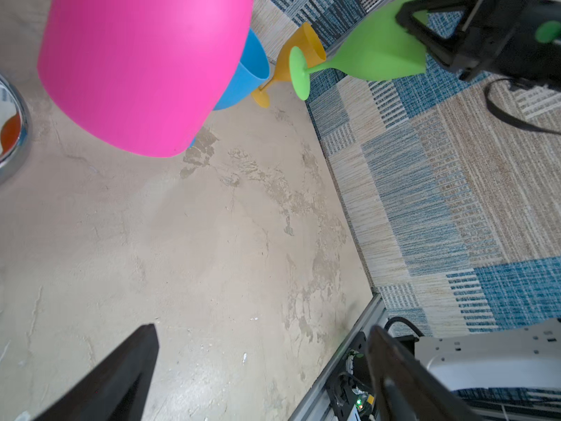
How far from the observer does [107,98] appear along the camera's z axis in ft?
0.318

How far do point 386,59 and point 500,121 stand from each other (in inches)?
18.74

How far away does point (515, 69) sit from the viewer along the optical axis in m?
0.238

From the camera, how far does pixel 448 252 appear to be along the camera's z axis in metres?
0.674

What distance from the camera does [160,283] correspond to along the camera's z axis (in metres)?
0.272

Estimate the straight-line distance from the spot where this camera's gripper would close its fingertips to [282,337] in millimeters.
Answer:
340

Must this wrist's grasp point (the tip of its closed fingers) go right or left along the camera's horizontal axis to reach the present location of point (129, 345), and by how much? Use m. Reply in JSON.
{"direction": "left", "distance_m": 0.042}

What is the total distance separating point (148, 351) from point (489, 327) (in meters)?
0.827

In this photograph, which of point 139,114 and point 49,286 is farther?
point 49,286

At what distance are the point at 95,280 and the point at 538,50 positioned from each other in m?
0.457

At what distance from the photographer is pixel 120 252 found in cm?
24.8

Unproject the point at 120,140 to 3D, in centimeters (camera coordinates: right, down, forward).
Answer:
(-7.9, -3.3, 10.9)

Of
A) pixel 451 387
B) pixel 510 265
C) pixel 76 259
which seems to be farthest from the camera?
pixel 510 265

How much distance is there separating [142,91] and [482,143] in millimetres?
755

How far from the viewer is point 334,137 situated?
82.5 cm

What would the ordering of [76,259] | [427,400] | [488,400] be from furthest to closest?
[488,400]
[76,259]
[427,400]

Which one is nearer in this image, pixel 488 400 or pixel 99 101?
pixel 99 101

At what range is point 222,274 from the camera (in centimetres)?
34.5

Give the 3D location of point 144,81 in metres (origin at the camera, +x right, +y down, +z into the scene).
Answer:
(-0.060, -0.053, 0.097)

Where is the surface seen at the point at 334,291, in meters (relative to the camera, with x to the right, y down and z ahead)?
(0.124, 0.178, 0.579)

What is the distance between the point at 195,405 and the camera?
26.6cm

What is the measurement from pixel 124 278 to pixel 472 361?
468 mm

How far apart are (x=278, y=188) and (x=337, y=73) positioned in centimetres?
50.8

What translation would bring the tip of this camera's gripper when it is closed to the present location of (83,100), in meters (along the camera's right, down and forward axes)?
(-0.078, -0.094, 0.001)

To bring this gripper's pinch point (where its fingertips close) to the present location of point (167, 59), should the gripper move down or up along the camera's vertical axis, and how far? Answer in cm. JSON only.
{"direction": "up", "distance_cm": 10.8}

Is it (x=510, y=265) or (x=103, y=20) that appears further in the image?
(x=510, y=265)

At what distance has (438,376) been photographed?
1.269 ft
